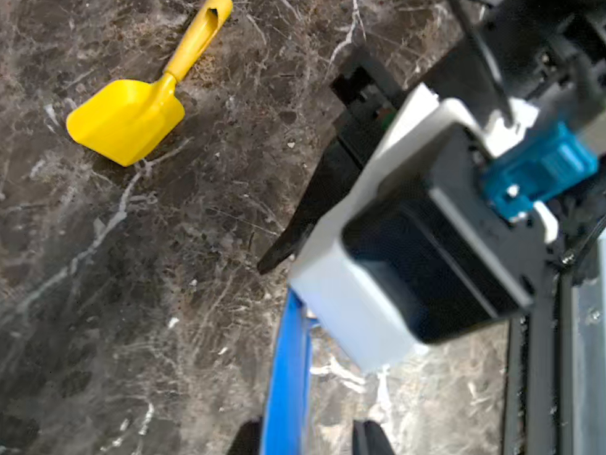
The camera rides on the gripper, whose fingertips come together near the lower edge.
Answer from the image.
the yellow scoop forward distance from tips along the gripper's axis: 28.6cm
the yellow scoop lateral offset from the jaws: 15.0cm left
